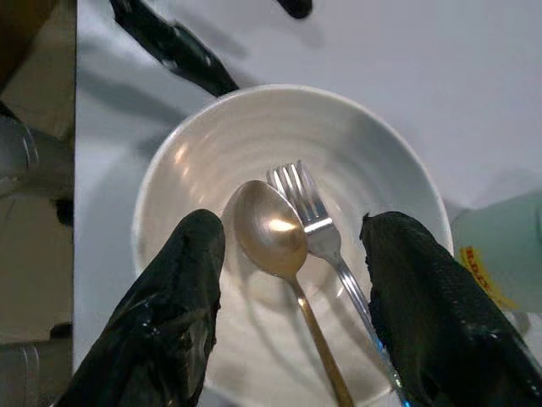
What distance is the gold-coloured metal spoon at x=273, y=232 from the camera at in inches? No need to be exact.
7
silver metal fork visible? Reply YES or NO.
YES
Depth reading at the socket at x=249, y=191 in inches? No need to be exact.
socket not found
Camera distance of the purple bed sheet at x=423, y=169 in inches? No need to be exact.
not found
